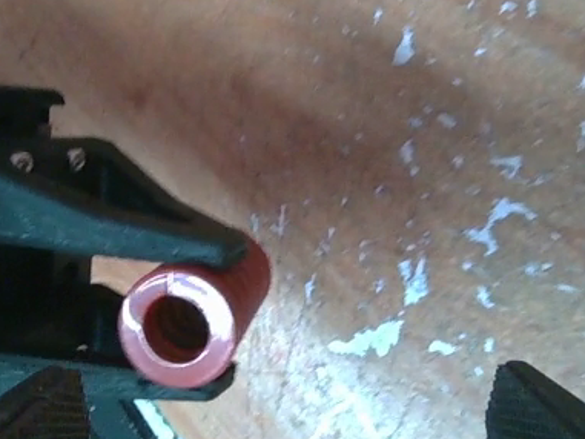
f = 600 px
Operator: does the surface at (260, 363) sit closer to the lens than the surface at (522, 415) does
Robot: No
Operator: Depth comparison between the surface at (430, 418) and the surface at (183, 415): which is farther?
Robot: surface at (183, 415)
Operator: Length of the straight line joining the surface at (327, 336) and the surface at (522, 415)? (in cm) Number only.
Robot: 20.4
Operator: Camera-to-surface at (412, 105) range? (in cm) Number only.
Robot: 28.0
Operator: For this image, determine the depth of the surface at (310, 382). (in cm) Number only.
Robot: 28.5
